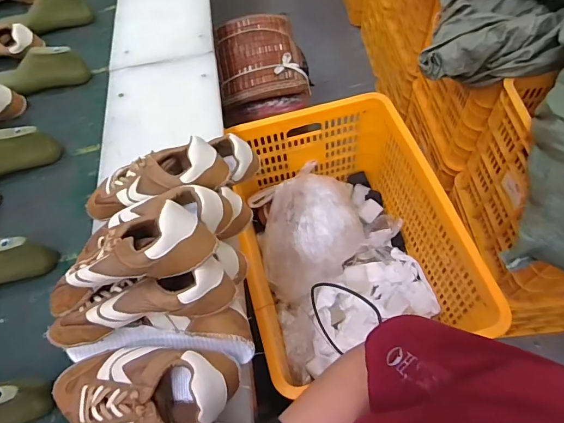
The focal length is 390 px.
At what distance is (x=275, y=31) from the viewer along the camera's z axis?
117.8cm

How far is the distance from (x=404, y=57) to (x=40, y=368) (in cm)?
141.7

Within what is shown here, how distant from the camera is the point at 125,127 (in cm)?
81.7

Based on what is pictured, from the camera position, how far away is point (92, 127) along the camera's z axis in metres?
0.891

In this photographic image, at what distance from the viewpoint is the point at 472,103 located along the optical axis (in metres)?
1.008

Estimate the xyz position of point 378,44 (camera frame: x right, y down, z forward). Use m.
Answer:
(0.441, -0.756, 1.767)

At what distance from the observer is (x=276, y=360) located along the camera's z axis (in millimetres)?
658

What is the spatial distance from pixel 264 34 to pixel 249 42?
0.170 feet

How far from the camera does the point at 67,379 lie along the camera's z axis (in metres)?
0.515

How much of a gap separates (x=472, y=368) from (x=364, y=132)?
3.109 feet

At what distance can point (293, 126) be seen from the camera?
3.196 ft

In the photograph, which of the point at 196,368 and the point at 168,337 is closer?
the point at 196,368

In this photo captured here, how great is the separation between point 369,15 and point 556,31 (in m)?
1.253

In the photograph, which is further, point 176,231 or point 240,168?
point 240,168

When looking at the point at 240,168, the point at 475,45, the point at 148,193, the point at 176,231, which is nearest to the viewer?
the point at 176,231

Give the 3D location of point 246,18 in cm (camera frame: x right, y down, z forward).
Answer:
(-11.0, -60.6, 124.1)

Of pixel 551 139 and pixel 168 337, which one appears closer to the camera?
pixel 168 337

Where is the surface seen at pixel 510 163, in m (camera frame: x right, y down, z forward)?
(0.520, -0.108, 0.873)

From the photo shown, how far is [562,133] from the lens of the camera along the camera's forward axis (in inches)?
24.53

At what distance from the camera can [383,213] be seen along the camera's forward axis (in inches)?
43.45

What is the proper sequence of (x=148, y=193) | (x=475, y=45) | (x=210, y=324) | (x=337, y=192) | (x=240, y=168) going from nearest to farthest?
(x=210, y=324) < (x=148, y=193) < (x=240, y=168) < (x=475, y=45) < (x=337, y=192)

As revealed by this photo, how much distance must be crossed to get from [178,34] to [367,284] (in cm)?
77.6

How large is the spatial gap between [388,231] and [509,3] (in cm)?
60.4
